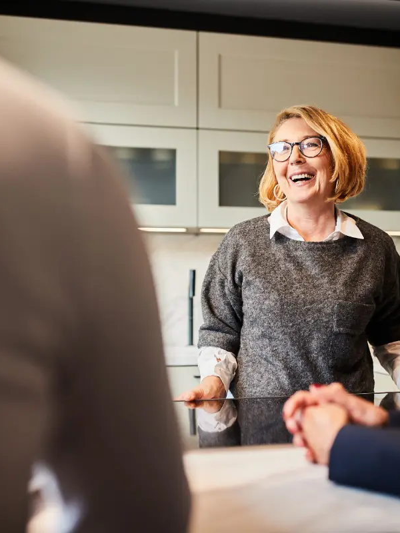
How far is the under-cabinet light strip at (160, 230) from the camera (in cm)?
278.5
